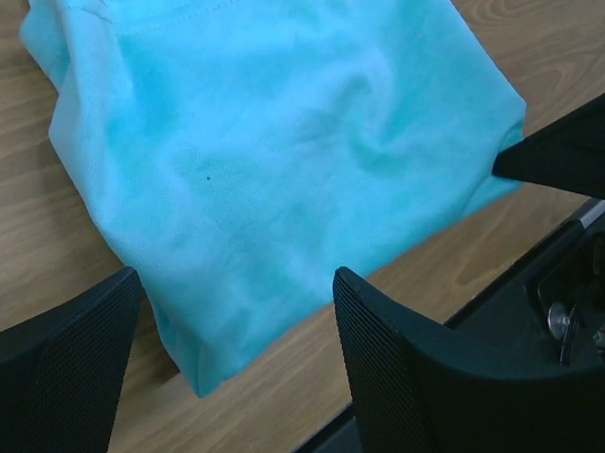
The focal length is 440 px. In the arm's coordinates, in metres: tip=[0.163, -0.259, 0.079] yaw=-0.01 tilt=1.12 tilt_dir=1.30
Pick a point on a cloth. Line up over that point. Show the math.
Cloth: pixel (278, 116)
Where the gripper would land: (199, 283)
Offset right in the picture ≈ 0.038 m
Offset up in the picture ≈ 0.079 m
Picture right, in the arm's axes = (cos(yaw), sin(yaw)) = (cos(-0.01), sin(-0.01)) = (1.000, -0.010)
Picture up, in the arm's axes = (-sin(yaw), cos(yaw)) = (0.010, 1.000)
Move = offset right × picture right + offset up × picture up = 0.038 × (1.000, -0.010) + 0.079 × (0.010, 1.000) = (0.039, 0.079) m
Goal = tip + move = (0.163, -0.259) + (0.039, 0.079) = (0.202, -0.180) m
Length of the move = √(0.039² + 0.079²) = 0.088 m
Lined up before the move (within 0.02 m)? 0.088 ≥ 0.02, so no
